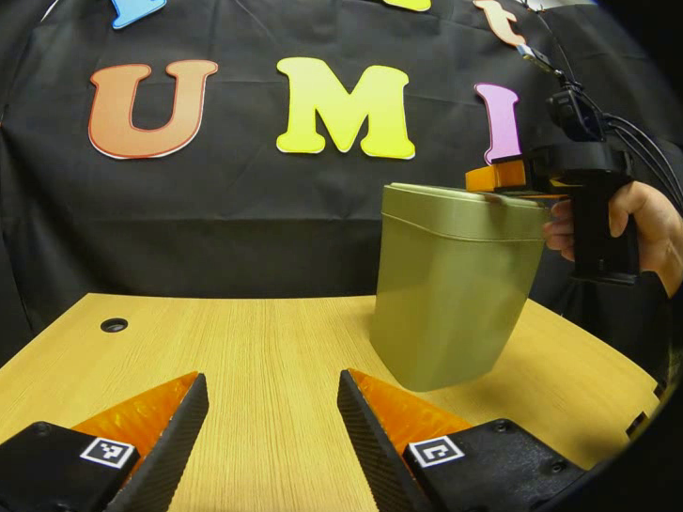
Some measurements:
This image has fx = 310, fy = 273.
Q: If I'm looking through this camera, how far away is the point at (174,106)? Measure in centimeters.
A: The camera is 46.7 cm from the point at (174,106).
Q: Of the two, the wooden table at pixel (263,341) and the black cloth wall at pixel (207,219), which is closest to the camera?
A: That would be the wooden table.
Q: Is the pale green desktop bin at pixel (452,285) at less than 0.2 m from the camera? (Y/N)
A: N.
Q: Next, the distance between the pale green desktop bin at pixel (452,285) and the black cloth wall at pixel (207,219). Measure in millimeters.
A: About 471 mm, straight-line.
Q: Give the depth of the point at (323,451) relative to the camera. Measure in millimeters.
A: It's roughly 247 mm from the lens.
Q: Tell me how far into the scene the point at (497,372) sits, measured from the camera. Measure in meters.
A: About 0.399 m.
